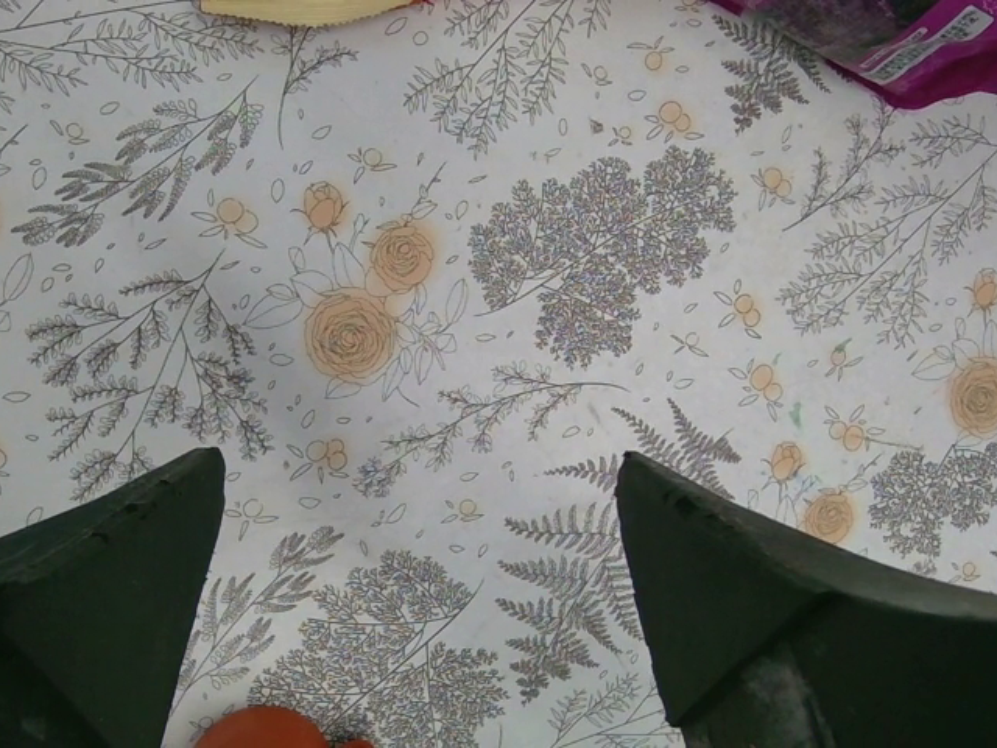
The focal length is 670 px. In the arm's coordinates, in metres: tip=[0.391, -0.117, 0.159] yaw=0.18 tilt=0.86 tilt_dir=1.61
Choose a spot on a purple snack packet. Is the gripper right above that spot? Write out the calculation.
Purple snack packet: pixel (923, 35)
Spot straight below the gripper: (368, 416)
Offset right in the image ≈ 0.225 m
Offset up in the image ≈ 0.158 m
Image right, in the arm's axes = (cos(yaw), sin(yaw)) = (cos(0.18), sin(0.18)) = (0.984, 0.179)
Image up, in the arm's axes = (-sin(yaw), cos(yaw)) = (-0.179, 0.984)
Move = offset right × image right + offset up × image up = 0.225 × (0.984, 0.179) + 0.158 × (-0.179, 0.984) = (0.193, 0.196) m
New position = tip + move = (0.391, -0.117) + (0.193, 0.196) = (0.584, 0.079) m
Length of the move = √(0.193² + 0.196²) = 0.275 m
Lined up (within 0.02 m)? 0.275 ≥ 0.02, so no
